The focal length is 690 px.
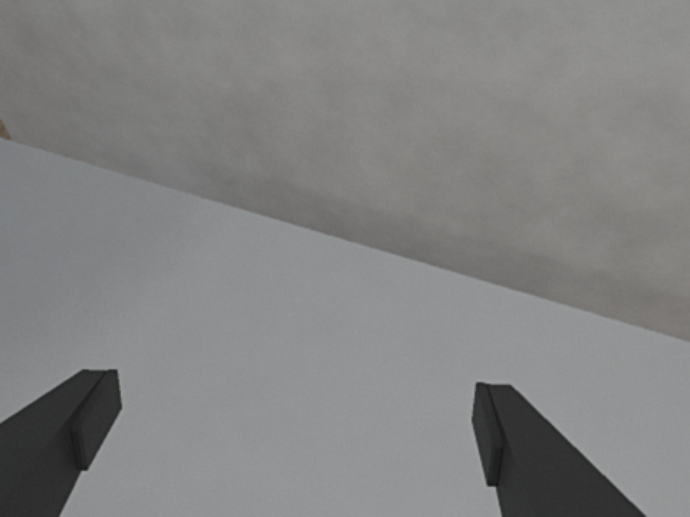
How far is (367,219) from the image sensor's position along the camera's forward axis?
0.718 m

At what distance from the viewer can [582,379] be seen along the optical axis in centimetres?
39.3

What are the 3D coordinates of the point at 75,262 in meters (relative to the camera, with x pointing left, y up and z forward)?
(0.174, -0.002, 0.440)

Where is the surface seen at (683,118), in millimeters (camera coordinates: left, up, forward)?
(-241, 100, 490)

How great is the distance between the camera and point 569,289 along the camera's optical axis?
692 millimetres

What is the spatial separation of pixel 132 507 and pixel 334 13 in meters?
0.373

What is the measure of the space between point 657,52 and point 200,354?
355 millimetres

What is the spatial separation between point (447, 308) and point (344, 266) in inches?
2.77

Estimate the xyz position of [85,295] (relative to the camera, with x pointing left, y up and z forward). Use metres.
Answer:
(0.162, -0.023, 0.426)

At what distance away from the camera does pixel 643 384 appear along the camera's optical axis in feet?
1.285

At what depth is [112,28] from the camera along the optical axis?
0.623 m

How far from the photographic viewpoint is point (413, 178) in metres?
0.643

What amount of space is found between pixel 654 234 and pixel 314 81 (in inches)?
12.64

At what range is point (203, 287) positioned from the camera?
0.429m

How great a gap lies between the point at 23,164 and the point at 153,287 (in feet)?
0.494

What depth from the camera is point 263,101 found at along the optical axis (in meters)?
0.630

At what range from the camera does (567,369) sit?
397 mm
